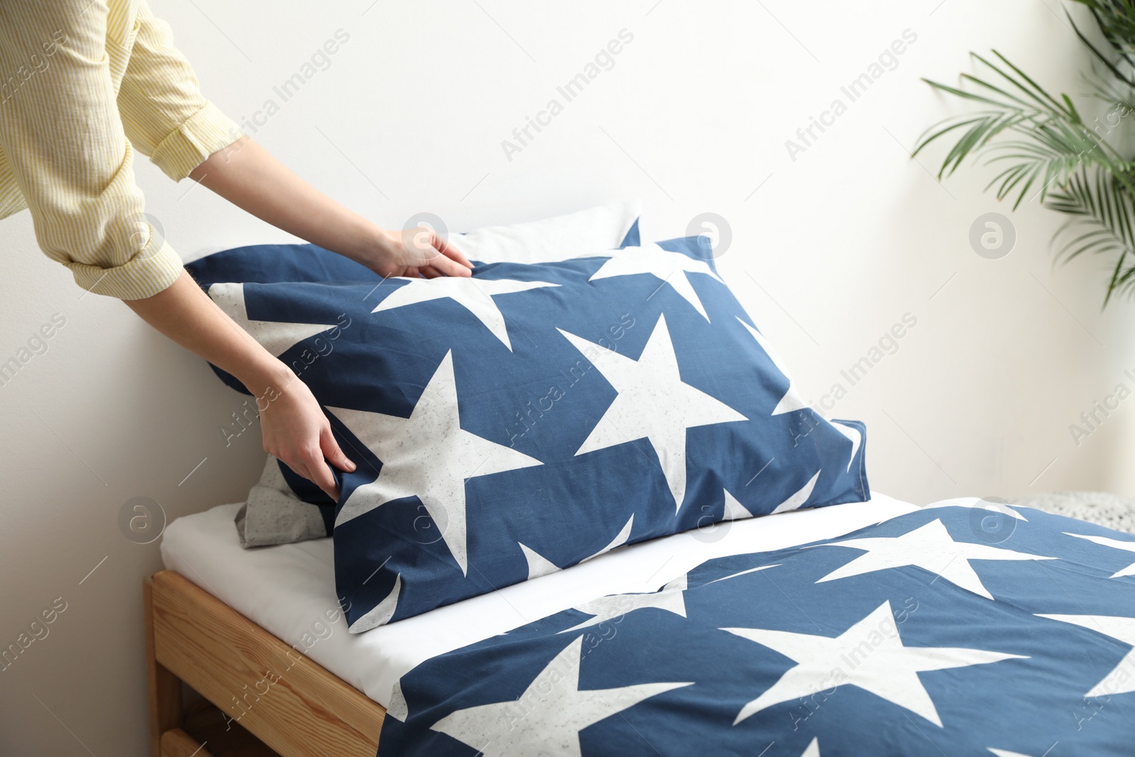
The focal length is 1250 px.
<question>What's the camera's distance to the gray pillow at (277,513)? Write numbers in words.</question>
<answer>five feet</answer>
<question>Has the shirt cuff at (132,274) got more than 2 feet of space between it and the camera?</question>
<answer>yes</answer>
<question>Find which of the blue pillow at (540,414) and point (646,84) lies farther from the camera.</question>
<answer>point (646,84)</answer>
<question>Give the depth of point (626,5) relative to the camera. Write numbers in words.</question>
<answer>six feet</answer>
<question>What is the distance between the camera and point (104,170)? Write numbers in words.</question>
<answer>four feet</answer>
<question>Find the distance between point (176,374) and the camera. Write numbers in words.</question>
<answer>five feet</answer>
